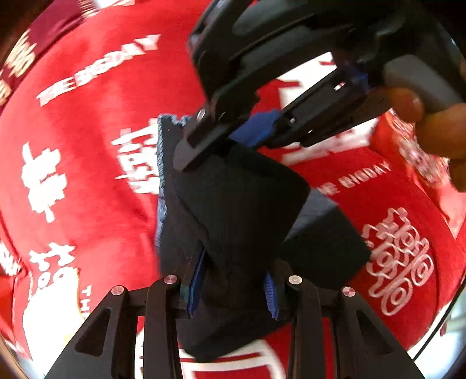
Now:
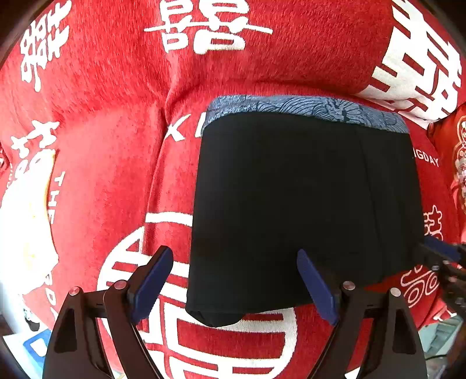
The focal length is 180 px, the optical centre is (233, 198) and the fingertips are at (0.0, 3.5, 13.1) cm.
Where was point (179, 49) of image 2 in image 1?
[146, 194]
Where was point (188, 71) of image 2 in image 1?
[156, 207]
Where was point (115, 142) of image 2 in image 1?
[124, 262]
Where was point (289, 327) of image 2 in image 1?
[271, 359]
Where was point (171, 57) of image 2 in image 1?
[143, 198]
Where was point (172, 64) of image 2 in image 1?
[145, 203]
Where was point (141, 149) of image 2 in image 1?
[144, 266]
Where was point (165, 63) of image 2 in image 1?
[140, 202]
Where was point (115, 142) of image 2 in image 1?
[124, 263]
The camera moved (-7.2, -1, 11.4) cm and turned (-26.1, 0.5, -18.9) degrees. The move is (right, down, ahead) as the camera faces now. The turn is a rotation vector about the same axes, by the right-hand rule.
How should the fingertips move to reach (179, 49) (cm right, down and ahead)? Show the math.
Match in image 1: (146, 194)
Lens distortion: too large to triangulate
Estimated depth ≈ 16.7 cm
Right of the camera ≈ -7.1 cm
Down from the camera ≈ -19.5 cm
Offset = (right, down, depth) − fingertips = (-7.1, -19.5, 16.7) − (0.0, 3.5, 13.1) = (-7.1, -23.0, 3.6) cm
Between the fingers? no
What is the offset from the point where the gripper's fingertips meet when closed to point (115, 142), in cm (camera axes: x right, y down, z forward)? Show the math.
Match in image 1: (124, 262)
Lens distortion: too large to triangulate
Estimated depth ≈ 23.7 cm
Right of the camera ≈ -19.3 cm
Down from the camera ≈ -9.3 cm
Offset = (right, down, depth) − fingertips = (-19.3, -9.3, 23.7) − (0.0, 3.5, 13.1) = (-19.3, -12.8, 10.6) cm
Between the fingers? no
